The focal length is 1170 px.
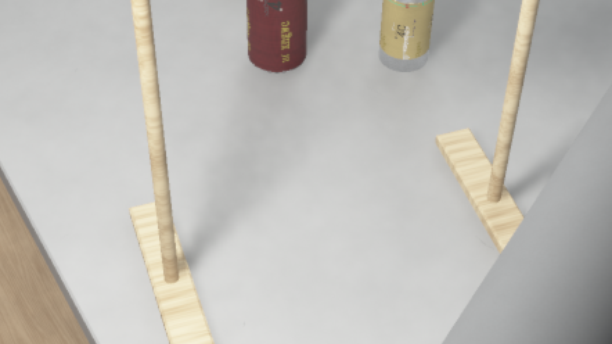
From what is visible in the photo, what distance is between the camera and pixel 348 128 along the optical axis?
100.3 centimetres

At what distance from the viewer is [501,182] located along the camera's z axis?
914 mm

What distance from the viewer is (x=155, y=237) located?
0.901m

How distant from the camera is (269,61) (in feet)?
3.398

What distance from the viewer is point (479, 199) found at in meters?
0.933

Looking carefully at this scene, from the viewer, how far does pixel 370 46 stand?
1.077m

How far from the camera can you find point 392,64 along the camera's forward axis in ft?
3.445
